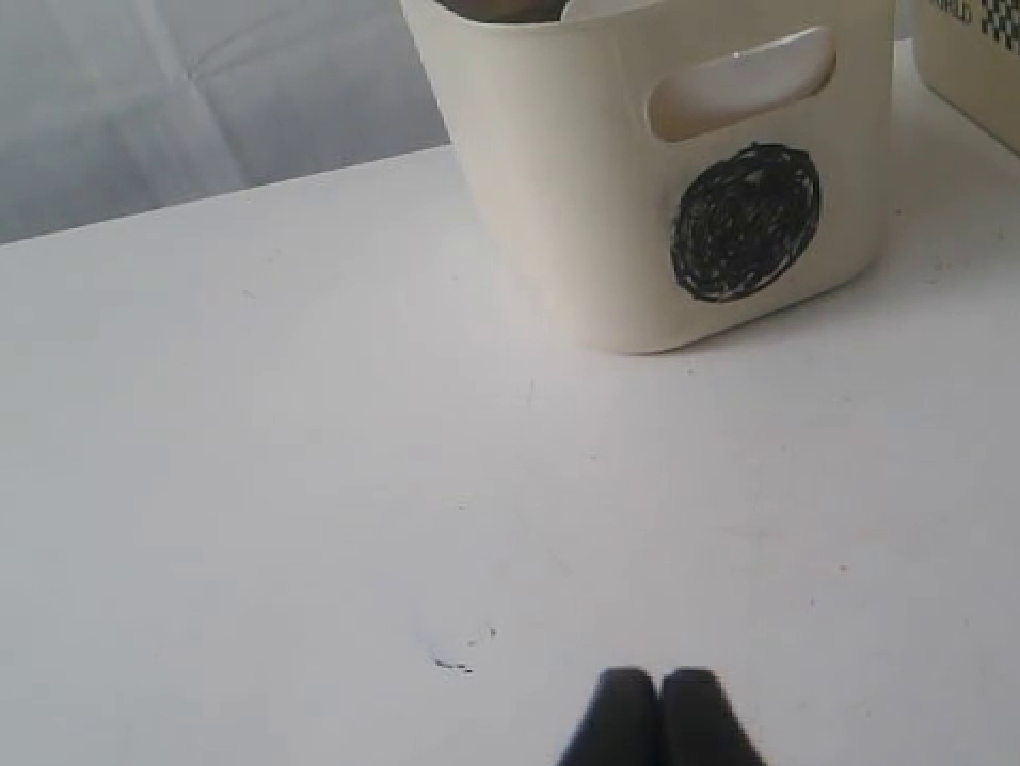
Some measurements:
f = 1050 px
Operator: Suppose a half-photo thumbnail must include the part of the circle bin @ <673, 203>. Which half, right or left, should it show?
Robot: right
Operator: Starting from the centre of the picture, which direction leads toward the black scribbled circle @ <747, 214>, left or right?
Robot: right
